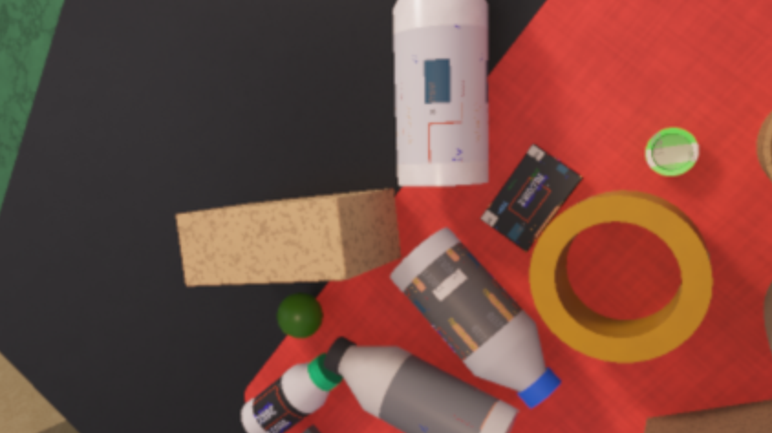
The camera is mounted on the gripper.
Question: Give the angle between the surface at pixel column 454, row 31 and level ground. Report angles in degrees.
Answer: 37 degrees.

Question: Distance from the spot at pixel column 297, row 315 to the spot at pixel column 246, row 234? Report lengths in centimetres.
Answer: 10 cm.

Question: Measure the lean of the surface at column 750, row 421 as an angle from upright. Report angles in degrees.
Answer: 0 degrees.

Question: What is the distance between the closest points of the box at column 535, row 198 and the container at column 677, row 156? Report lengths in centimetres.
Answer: 4 cm.

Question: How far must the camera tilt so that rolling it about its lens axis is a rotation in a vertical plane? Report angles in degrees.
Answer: 65 degrees.

